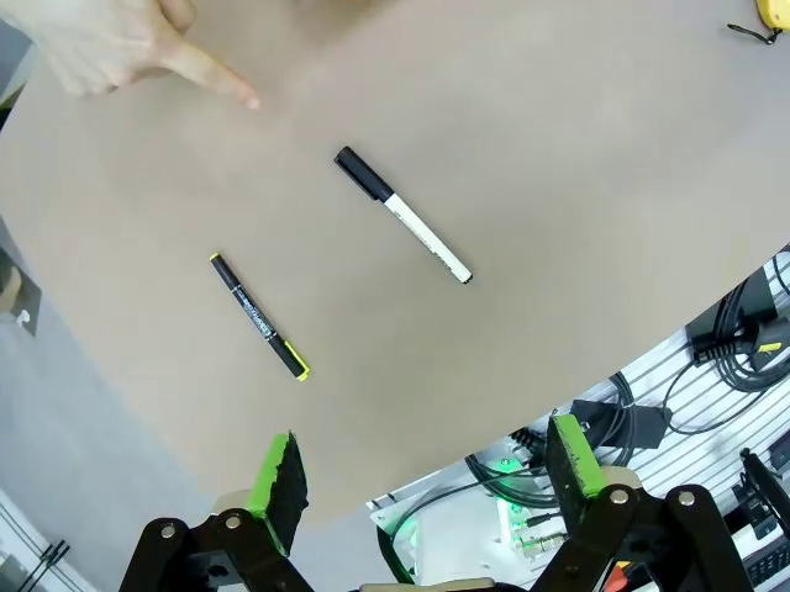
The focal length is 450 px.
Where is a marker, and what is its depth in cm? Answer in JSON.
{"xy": [347, 159], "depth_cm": 31.7}
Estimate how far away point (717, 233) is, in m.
0.30
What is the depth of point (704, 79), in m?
0.26
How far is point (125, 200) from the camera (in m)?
0.36
